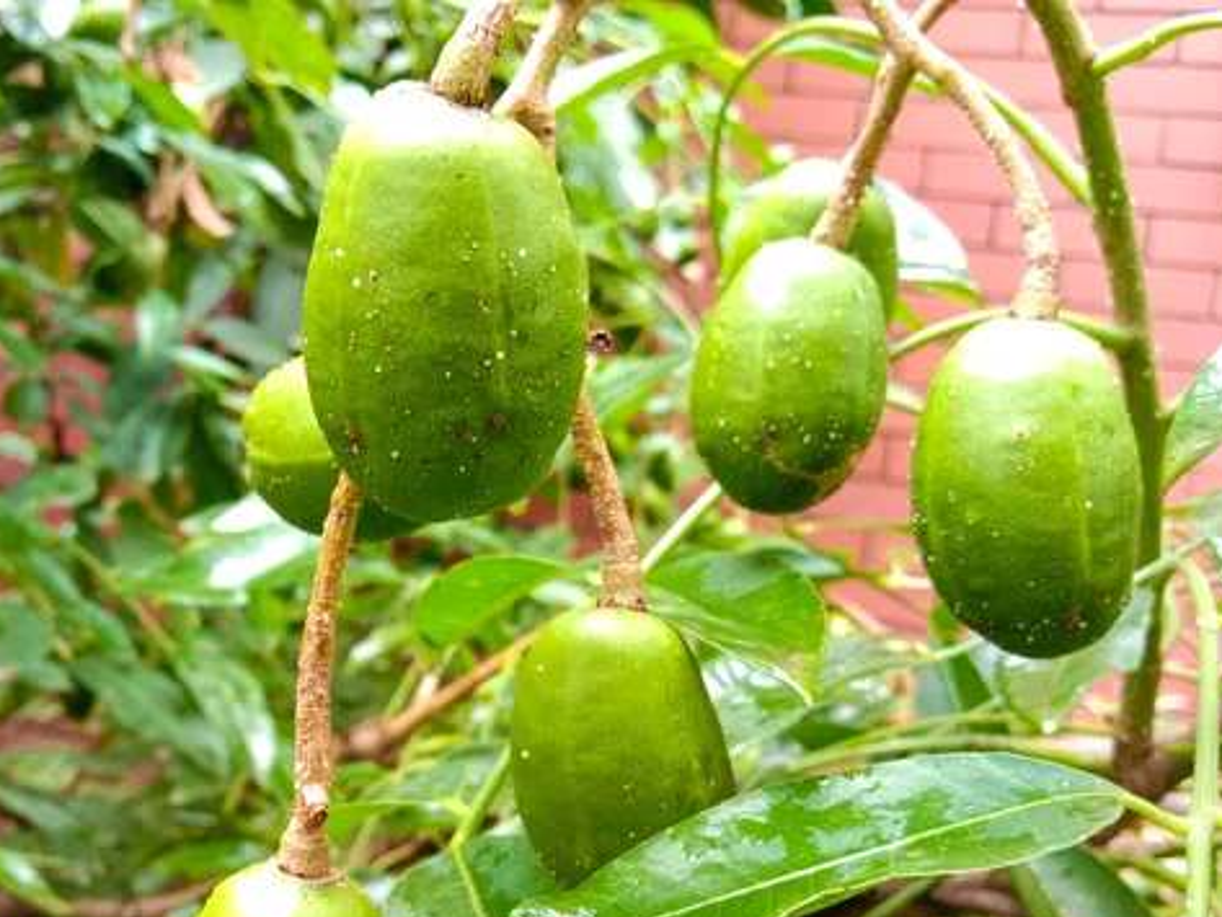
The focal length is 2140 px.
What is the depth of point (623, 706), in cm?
35.7
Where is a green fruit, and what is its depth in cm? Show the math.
Position in the image: (445, 306)
Endpoints: (424, 89), (450, 517)
Size in the image = sqrt((450 - 424)^2 + (517 - 89)^2) = 429 px
Physical size: about 6.2 cm
Depth = focal length * physical size / size in the image = 2140 * 6.2 / 429 = 30.9 cm
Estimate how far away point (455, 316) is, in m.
0.31
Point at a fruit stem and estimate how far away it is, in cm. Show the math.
Position in the image: (316, 701)
Endpoints: (300, 876), (342, 473)
Size in the image = sqrt((342 - 300)^2 + (876 - 473)^2) = 405 px
Physical size: about 6.7 cm
Depth = focal length * physical size / size in the image = 2140 * 6.7 / 405 = 35.4 cm
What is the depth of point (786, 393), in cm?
38.0
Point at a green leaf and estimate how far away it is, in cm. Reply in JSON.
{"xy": [768, 874], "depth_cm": 34.1}
